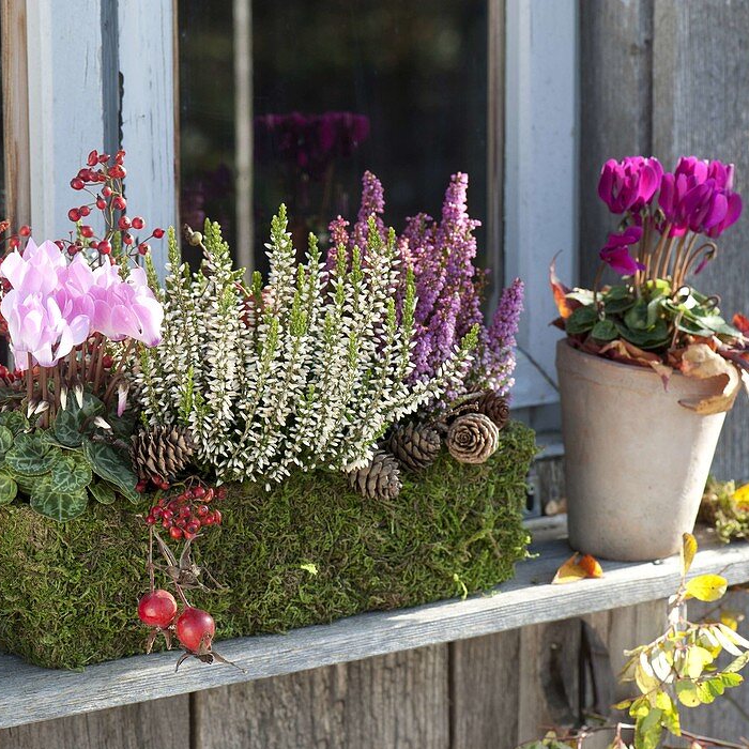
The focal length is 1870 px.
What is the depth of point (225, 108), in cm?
131.9
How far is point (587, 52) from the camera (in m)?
1.458
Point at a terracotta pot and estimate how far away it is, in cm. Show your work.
Position in the image: (631, 456)
Opposite edges: (617, 362), (645, 560)
Size in pixels = sqrt((645 - 617)**2 + (560 - 362)**2) = 200 px
Real size ~ 13.8 cm
Distance = focal length * real size / size in pixels = 1870 * 13.8 / 200 = 129.0 cm
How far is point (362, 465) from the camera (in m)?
1.159
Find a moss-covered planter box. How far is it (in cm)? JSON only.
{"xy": [246, 555], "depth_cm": 115.7}
